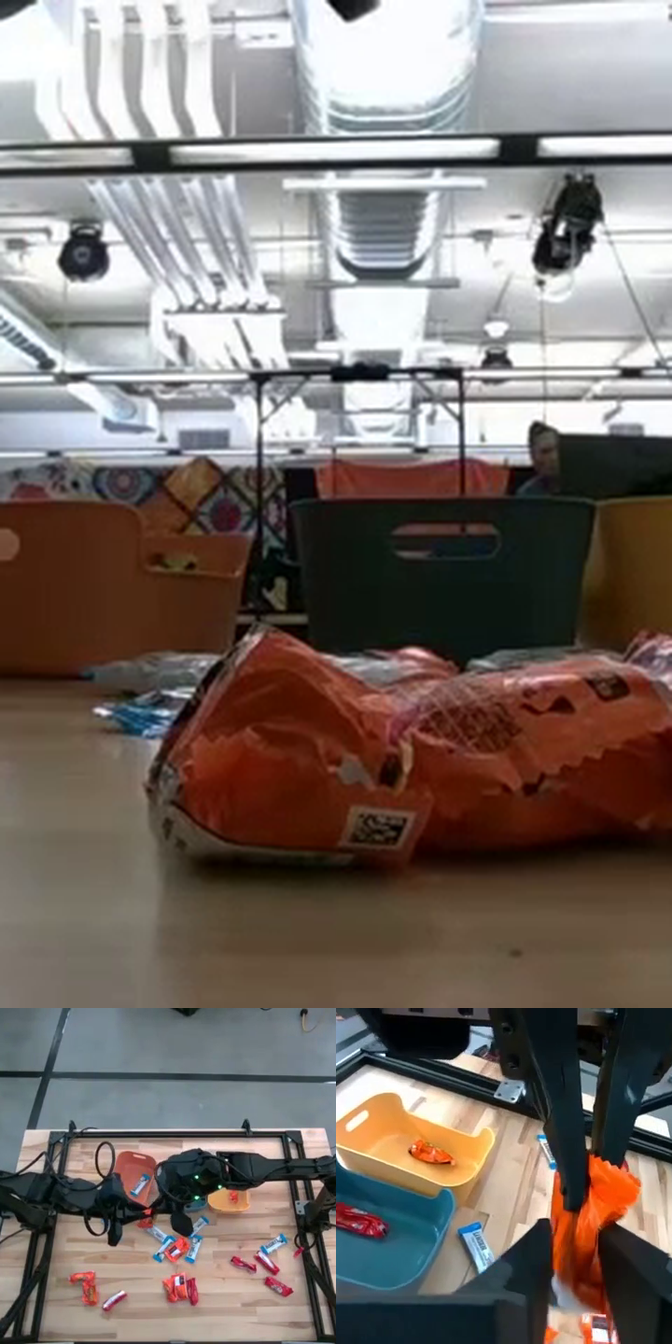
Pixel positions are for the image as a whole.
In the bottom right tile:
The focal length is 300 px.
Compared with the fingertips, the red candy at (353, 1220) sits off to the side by 263 mm to the left.
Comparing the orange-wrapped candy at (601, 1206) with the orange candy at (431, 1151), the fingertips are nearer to the orange-wrapped candy.
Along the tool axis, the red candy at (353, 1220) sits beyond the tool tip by 248 mm.
